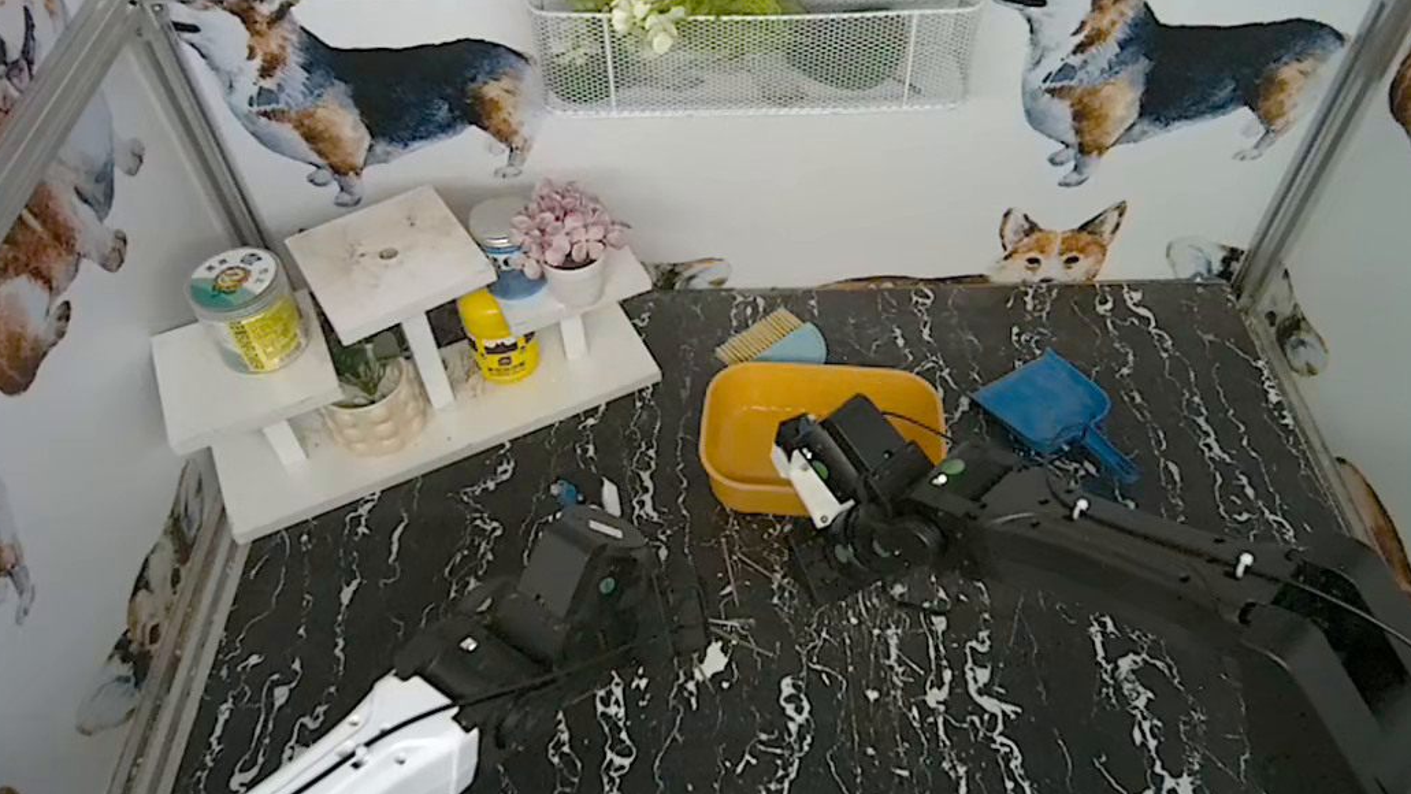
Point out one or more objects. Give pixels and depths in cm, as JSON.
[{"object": "yellow bottle with blue cap", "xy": [504, 356], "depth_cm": 109.3}, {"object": "small green plant woven pot", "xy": [381, 403], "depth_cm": 102.7}, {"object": "white tiered display shelf", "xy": [433, 363], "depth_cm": 106.2}, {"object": "pink flowers in white pot", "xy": [563, 237], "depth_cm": 92.9}]
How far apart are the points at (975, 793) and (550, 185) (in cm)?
65.7
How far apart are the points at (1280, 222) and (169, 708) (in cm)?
127.5
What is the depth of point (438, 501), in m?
1.063
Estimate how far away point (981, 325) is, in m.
1.217
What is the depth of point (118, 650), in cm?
93.7
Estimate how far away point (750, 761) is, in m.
0.879
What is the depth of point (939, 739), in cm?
88.9
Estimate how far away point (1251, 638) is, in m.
0.483
